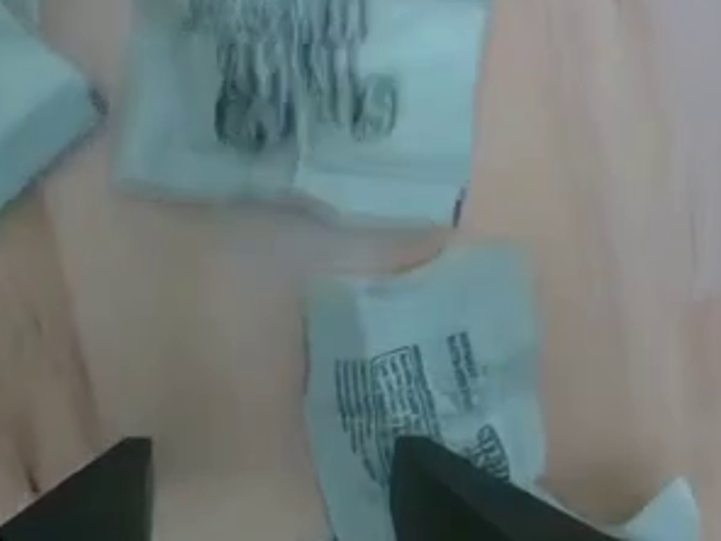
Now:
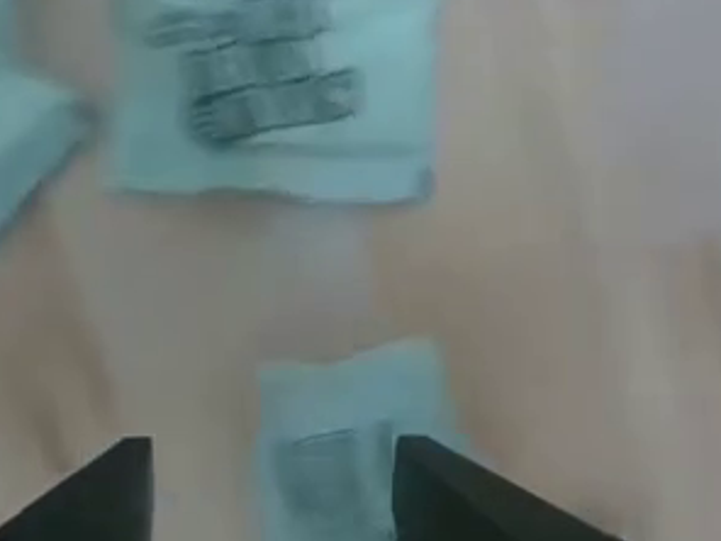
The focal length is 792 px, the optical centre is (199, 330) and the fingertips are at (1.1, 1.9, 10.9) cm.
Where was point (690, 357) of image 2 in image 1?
[710, 411]
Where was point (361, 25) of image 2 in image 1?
[410, 34]
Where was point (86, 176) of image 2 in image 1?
[93, 171]
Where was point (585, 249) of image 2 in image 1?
[616, 290]
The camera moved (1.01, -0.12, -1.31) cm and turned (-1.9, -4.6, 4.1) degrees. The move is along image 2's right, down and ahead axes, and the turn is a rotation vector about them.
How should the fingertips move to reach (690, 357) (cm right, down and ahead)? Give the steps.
In image 1: (710, 411)
Lens distortion: small
With the camera's turn undone = (710, 411) rotated by (1.9, 4.6, -4.1) degrees = (808, 347)
Parallax in x = 808 - 690 = 118 px
Pixels from centre = 808 - 199 = 609 px
Depth = (focal length * move right - pixels from centre * move ahead) / parallax = (792 * 1.01 - 609 * (-1.31)) / 118 = (799.92 - (-797.79)) / 118 = 1597.71 / 118 = 13.5 cm
Right of the camera = (x - centre x) * depth / focal length = (690 - 199) * 13.5 / 792 = 8.4 cm
Down from the camera = (y - centre y) * depth / focal length = (357 - 330) * 13.5 / 792 = 0.5 cm
Offset = (right, down, depth) - fingertips = (8.4, 0.5, 13.5) - (1.1, 1.9, 10.9) = (7.3, -1.4, 2.6) cm
Is that point where the fingertips would close? no
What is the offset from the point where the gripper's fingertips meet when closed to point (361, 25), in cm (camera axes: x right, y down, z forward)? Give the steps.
In image 1: (410, 34)
Lens distortion: small
With the camera's turn undone = (410, 34) rotated by (1.9, 4.6, -4.1) degrees = (459, -21)
Parallax in x = 459 - 361 = 98 px
Pixels from centre = 459 - 199 = 260 px
Depth = (focal length * move right - pixels from centre * move ahead) / parallax = (792 * 1.01 - 260 * (-1.31)) / 98 = (799.92 - (-340.6)) / 98 = 1140.52 / 98 = 11.6 cm
Right of the camera = (x - centre x) * depth / focal length = (361 - 199) * 11.6 / 792 = 2.4 cm
Down from the camera = (y - centre y) * depth / focal length = (25 - 330) * 11.6 / 792 = -4.5 cm
Offset = (right, down, depth) - fingertips = (2.4, -4.5, 11.6) - (1.1, 1.9, 10.9) = (1.3, -6.4, 0.7) cm
Is that point where the fingertips would close? no
